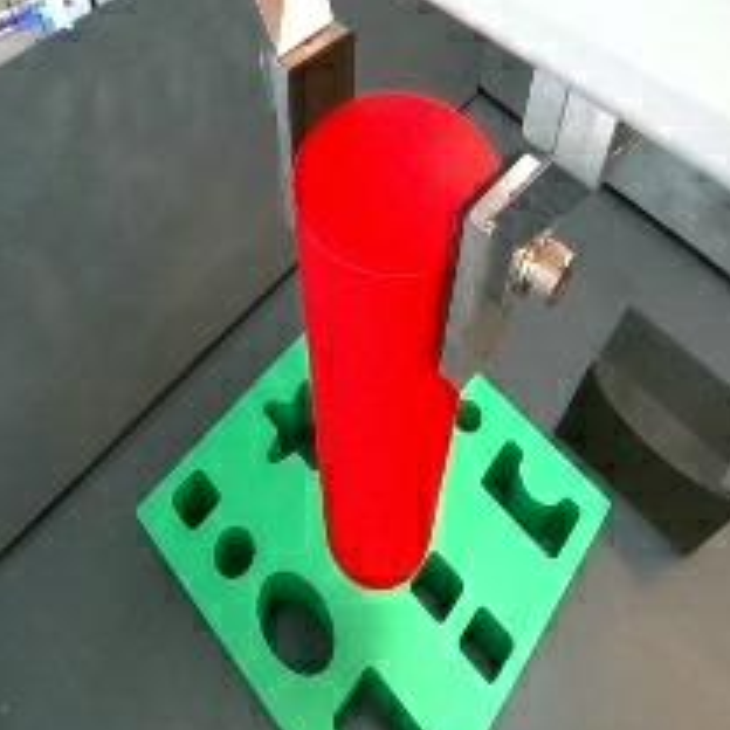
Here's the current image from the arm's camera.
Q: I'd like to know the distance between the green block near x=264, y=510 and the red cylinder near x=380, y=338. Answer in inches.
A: 9.6
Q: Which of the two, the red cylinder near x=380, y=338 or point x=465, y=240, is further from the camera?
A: red cylinder near x=380, y=338
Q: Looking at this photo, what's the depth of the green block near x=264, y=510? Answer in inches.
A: 14.2
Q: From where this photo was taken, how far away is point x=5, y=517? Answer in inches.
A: 14.8
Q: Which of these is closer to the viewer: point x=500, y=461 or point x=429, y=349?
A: point x=429, y=349
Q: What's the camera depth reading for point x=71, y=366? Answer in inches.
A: 15.5
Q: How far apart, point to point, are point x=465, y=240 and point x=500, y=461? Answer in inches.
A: 12.1
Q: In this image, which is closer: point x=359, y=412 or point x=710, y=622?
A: point x=359, y=412
